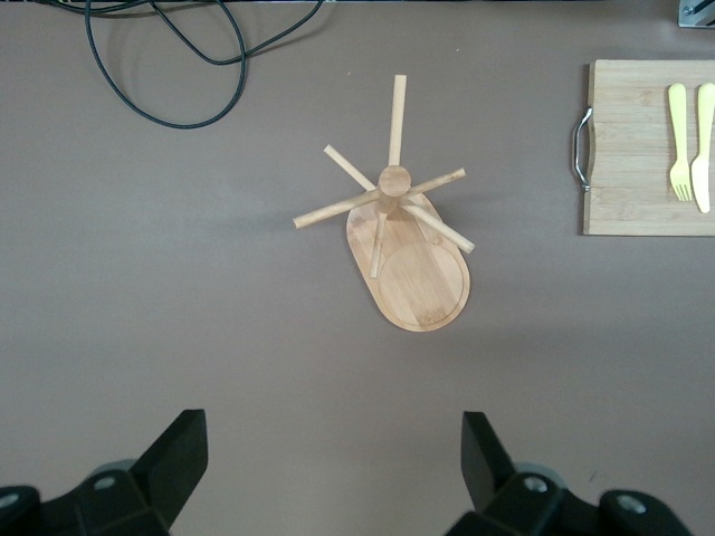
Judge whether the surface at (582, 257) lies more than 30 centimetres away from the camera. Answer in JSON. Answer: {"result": true}
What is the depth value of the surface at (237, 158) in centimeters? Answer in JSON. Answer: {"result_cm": 61.4}
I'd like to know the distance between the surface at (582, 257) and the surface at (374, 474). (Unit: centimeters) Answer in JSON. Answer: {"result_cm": 43.9}
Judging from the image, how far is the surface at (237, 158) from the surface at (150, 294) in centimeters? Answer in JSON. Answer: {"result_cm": 23.4}
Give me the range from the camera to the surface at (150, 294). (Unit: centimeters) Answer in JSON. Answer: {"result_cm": 62.6}
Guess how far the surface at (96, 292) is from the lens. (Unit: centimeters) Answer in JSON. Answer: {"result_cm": 62.6}
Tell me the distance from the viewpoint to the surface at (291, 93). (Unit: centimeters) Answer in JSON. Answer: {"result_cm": 60.9}
